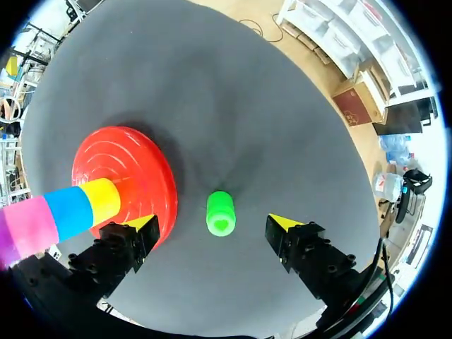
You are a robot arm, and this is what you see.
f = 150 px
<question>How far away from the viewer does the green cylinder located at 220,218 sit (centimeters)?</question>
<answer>11.5cm</answer>
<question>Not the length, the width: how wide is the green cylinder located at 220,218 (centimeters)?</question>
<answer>2.3cm</answer>
